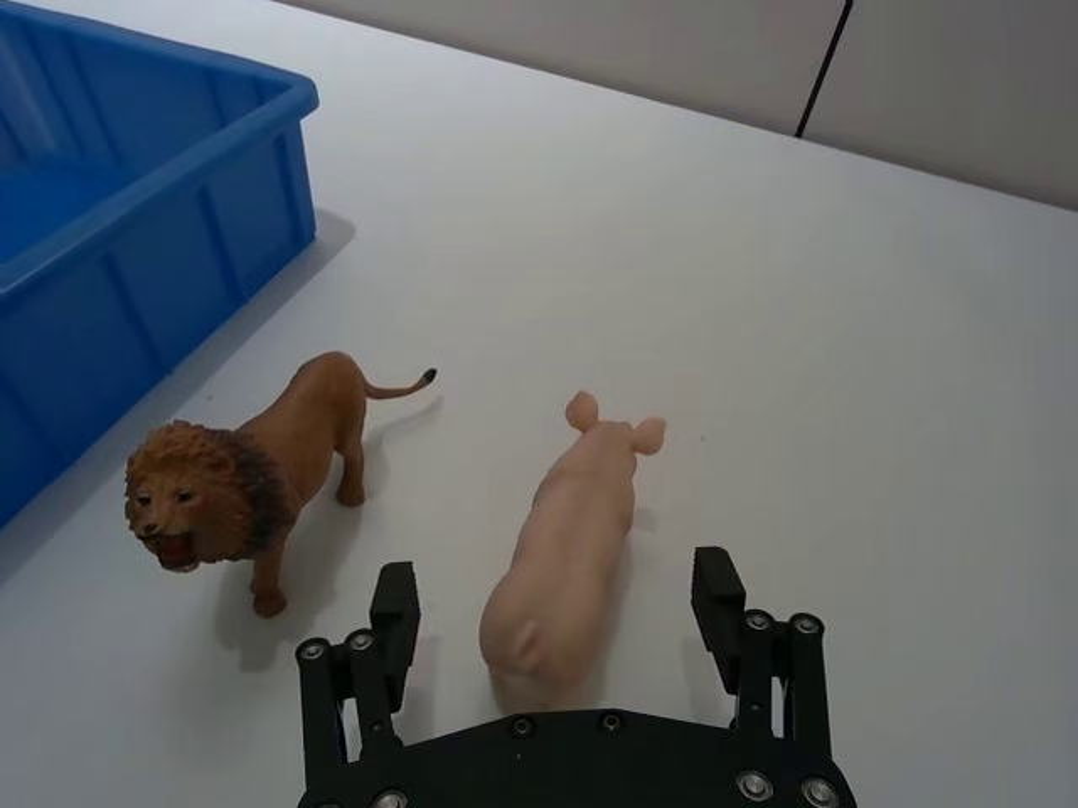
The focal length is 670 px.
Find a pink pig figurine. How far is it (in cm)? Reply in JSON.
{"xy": [544, 621], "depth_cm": 16.3}
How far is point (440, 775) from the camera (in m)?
0.103
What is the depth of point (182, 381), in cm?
25.4
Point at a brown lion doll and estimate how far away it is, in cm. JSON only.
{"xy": [214, 495], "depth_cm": 14.8}
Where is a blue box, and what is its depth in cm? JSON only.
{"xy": [155, 189], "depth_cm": 21.4}
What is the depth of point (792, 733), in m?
0.130
